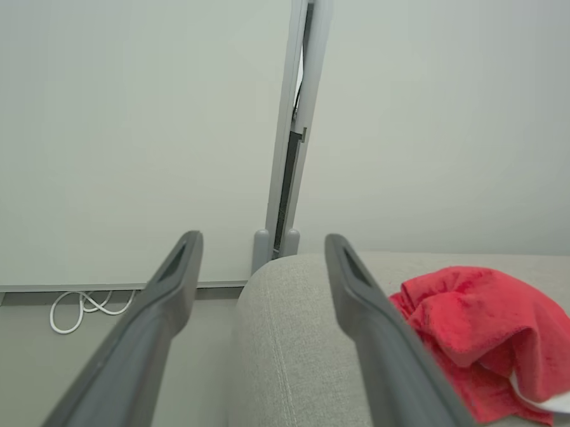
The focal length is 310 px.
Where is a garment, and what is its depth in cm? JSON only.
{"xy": [485, 329], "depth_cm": 22.3}
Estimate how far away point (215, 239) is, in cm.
78.5
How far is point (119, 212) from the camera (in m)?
0.708
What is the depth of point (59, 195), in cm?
66.7
